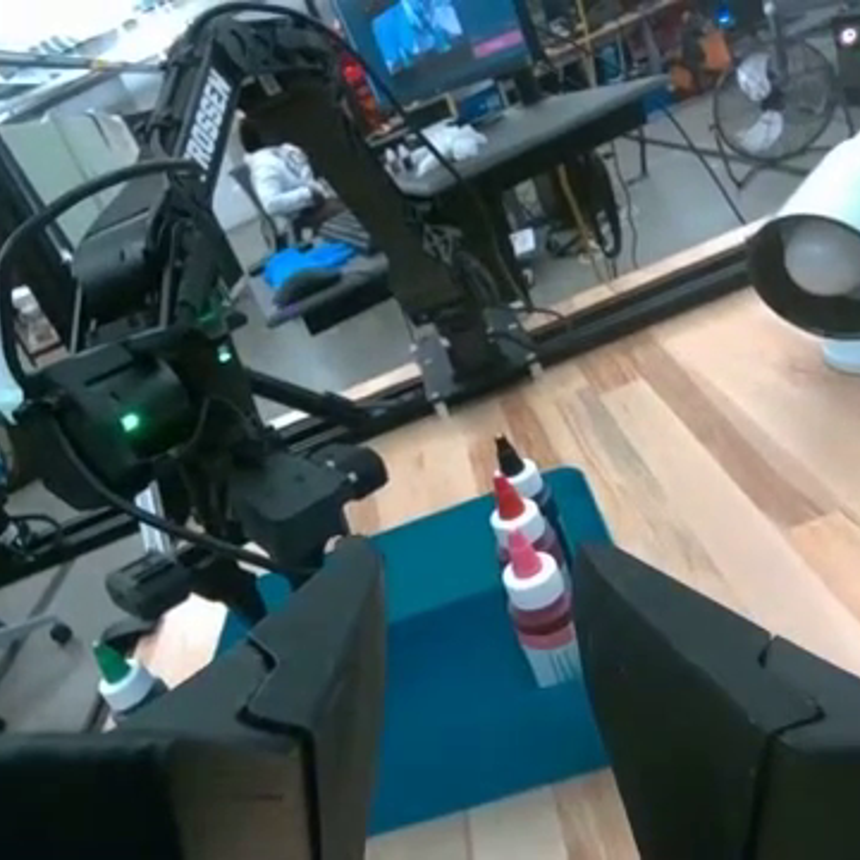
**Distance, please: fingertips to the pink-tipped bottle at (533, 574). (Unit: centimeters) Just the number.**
27.0

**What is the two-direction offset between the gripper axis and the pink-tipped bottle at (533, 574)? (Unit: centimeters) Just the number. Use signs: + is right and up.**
[4.9, -13.7]

